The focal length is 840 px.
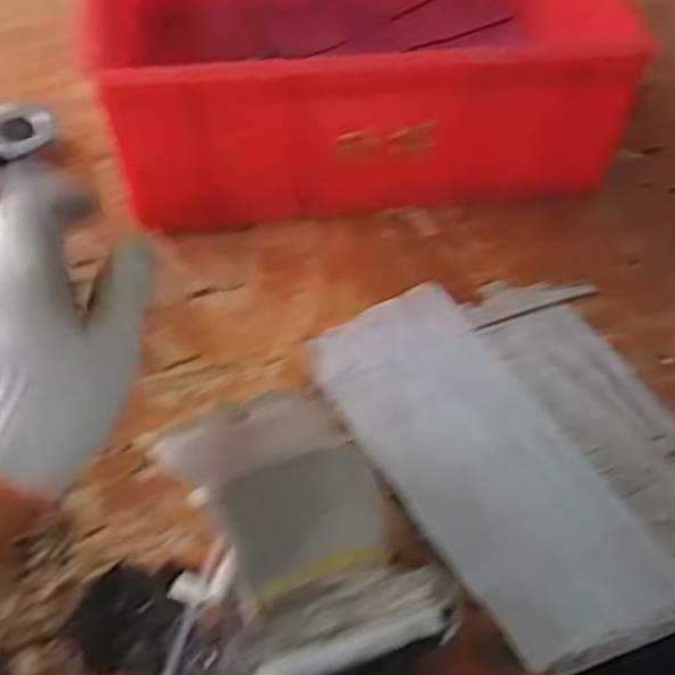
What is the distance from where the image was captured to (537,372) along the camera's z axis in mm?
596

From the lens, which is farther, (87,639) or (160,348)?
(160,348)

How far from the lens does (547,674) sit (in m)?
0.471

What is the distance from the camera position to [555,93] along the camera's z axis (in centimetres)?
58.5

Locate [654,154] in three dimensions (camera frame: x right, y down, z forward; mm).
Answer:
(291, -168, 746)

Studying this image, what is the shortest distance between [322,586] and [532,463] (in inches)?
8.44

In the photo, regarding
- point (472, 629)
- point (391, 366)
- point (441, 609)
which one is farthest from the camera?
point (391, 366)

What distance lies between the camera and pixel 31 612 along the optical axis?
49.1 centimetres

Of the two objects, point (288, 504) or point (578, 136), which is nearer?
point (288, 504)

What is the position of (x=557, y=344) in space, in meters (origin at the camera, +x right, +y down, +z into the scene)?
(0.162, 0.006, 0.603)

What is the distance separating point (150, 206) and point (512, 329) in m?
0.278

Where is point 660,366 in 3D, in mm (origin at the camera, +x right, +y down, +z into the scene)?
(239, 21, 598)

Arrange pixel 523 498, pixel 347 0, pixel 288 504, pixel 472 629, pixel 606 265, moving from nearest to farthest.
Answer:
1. pixel 288 504
2. pixel 472 629
3. pixel 523 498
4. pixel 606 265
5. pixel 347 0

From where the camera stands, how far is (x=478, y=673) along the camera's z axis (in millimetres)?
459

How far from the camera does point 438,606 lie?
363mm

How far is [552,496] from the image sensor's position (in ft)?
1.760

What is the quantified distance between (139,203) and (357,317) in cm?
17.6

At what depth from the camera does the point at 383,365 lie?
588 mm

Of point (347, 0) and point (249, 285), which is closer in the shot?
point (249, 285)

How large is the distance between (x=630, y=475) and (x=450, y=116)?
0.289m

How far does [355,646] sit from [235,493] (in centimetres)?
9.9

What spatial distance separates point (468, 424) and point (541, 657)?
0.156 metres

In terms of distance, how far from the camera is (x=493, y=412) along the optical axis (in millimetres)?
567
